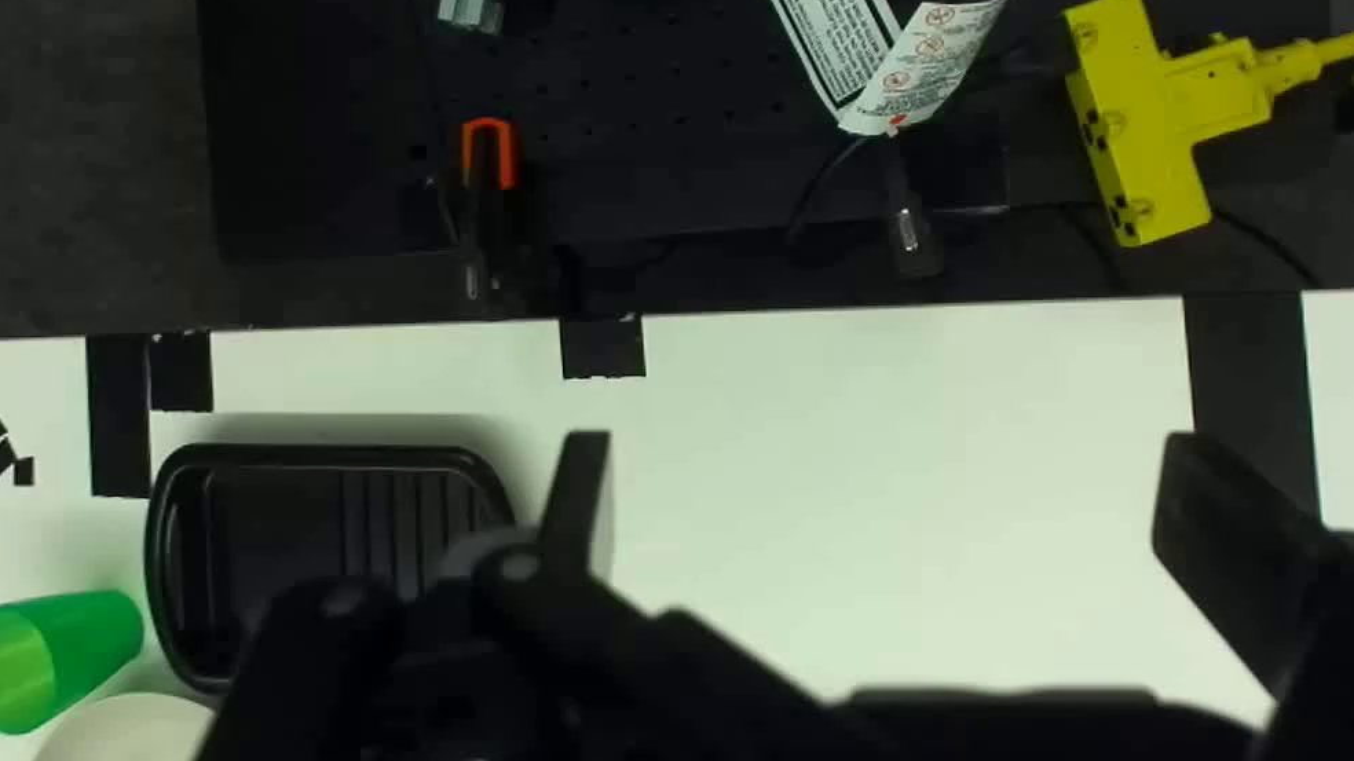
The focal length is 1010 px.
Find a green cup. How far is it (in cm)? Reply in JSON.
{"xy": [47, 647], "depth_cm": 58.7}
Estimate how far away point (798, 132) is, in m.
0.509
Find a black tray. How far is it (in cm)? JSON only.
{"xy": [273, 516], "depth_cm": 62.7}
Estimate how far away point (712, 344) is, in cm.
54.7
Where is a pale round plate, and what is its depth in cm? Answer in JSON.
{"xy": [125, 741], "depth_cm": 67.1}
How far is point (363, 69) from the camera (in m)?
0.578
